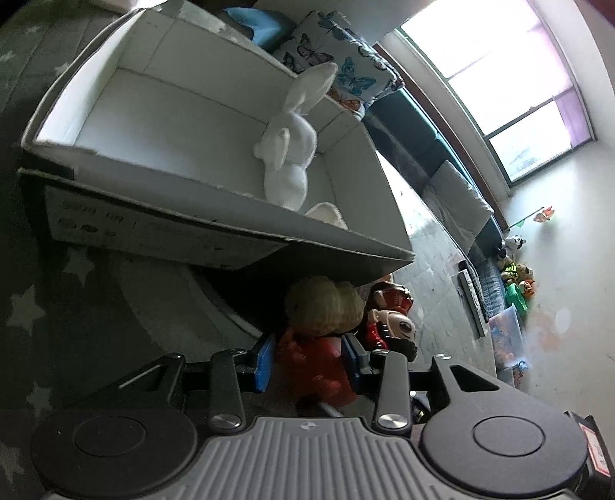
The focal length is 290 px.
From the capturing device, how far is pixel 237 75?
21.9cm

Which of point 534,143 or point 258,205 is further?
point 534,143

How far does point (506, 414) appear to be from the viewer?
54 millimetres

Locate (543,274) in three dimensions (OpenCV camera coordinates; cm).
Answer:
(193.0, 3.5, 177.6)

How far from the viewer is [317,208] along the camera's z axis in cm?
18.1

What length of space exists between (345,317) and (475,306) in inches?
19.15

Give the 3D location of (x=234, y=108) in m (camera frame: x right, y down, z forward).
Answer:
(-0.078, -0.168, 0.255)

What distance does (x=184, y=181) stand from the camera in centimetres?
10.3

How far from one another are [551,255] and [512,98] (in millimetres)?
1529

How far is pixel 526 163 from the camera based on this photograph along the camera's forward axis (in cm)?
225.6

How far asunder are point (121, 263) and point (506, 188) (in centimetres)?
327.2

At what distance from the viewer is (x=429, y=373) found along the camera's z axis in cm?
8.9

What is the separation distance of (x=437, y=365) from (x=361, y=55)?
159.7 cm

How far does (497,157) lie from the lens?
89.81 inches

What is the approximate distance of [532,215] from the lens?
205.1 cm

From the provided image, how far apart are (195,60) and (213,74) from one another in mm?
25

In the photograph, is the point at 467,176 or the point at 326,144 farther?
the point at 467,176

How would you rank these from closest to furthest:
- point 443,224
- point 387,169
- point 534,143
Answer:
point 387,169
point 443,224
point 534,143

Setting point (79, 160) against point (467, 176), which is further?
point (467, 176)

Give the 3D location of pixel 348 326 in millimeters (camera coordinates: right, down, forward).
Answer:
(27, 39, 197)

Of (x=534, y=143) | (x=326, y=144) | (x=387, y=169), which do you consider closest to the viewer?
(x=326, y=144)

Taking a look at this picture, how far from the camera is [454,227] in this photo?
1.813 meters

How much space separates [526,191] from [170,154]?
3268 millimetres
